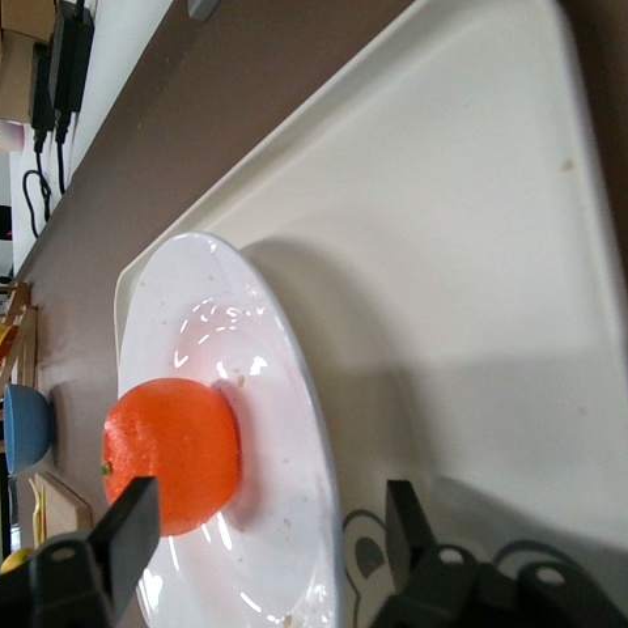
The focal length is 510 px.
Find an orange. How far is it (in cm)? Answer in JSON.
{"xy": [169, 431], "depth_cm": 22.5}
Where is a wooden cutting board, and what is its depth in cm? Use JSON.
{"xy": [67, 510], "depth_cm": 60.2}
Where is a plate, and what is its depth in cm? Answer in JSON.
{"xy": [259, 565], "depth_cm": 24.8}
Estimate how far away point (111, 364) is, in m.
0.482
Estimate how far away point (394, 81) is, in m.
0.169
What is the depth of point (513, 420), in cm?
13.6
